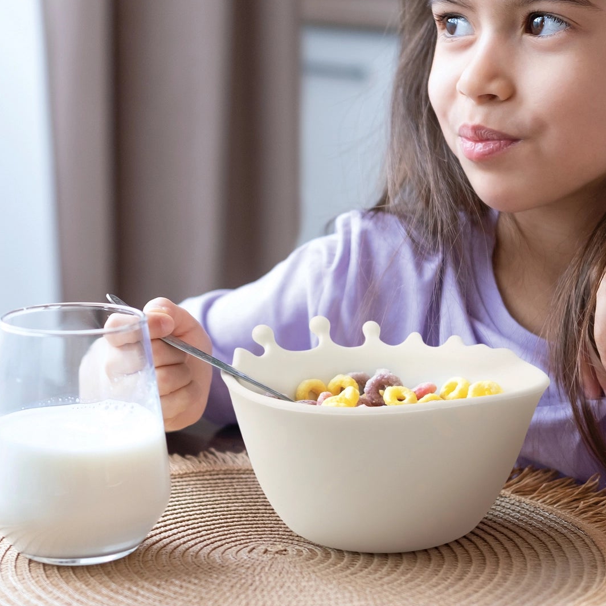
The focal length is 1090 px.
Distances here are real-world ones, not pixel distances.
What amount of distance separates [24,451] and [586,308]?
53cm

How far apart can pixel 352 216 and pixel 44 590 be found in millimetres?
709

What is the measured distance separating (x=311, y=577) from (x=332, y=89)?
251cm

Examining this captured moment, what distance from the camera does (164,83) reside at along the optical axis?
225 cm

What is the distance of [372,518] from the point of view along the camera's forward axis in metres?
0.69

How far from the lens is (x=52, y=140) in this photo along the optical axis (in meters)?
2.04

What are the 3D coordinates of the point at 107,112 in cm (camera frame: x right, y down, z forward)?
(-38, -37, 213)

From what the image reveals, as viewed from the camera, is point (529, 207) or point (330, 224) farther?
point (330, 224)

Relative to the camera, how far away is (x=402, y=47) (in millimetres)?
1230

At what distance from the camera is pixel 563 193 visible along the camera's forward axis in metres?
1.00

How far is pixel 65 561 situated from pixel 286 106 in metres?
1.89

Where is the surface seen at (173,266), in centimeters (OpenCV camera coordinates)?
(-27, -8, 233)

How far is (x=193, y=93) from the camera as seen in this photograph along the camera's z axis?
7.41 ft

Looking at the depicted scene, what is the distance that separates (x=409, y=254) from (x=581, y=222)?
19 cm

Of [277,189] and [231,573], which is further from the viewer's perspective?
[277,189]

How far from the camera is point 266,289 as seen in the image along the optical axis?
1.22m

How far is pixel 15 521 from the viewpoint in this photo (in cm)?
66

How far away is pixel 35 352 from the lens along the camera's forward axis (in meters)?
0.66

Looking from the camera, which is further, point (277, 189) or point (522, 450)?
point (277, 189)

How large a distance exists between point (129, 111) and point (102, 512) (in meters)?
1.70

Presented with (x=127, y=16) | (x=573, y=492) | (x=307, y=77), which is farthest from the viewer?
(x=307, y=77)

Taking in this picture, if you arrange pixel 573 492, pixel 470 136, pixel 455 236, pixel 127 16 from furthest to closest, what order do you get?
pixel 127 16 → pixel 455 236 → pixel 470 136 → pixel 573 492

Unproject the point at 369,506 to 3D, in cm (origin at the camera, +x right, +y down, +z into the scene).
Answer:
(4, 13, 69)
